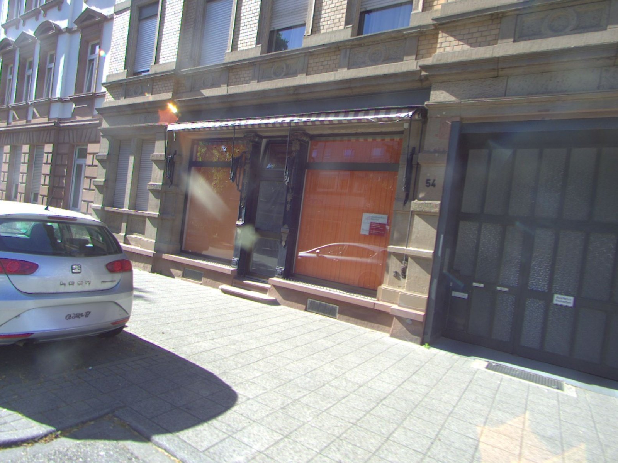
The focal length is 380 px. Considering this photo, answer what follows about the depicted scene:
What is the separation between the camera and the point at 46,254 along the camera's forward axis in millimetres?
3450

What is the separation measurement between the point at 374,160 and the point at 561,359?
14.6 ft

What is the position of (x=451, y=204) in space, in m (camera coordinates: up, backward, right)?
(0.42, -6.40, 2.33)

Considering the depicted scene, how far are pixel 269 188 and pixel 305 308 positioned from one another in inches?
116

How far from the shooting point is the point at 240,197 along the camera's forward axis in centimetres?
933

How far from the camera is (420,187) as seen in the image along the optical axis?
6479 mm

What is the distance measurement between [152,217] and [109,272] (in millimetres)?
6578

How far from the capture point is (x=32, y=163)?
14.4 metres

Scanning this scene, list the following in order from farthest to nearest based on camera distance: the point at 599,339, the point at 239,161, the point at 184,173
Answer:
the point at 184,173, the point at 239,161, the point at 599,339

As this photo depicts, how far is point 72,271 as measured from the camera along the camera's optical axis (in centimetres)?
345

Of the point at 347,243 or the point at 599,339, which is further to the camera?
the point at 347,243

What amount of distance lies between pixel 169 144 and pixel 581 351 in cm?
973

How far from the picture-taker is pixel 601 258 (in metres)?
5.88

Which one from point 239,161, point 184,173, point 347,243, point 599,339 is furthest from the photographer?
point 184,173

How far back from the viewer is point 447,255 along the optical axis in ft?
21.2

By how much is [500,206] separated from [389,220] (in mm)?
1859

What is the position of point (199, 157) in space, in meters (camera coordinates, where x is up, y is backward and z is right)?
(1.92, -10.20, -2.97)

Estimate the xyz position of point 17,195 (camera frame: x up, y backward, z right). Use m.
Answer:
(1.39, -14.56, -11.53)

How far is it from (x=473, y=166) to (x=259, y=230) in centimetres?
454

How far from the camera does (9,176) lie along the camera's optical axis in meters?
15.3

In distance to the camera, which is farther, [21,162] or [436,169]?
[21,162]

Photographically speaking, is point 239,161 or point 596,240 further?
point 239,161

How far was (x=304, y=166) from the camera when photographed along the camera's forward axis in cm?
821
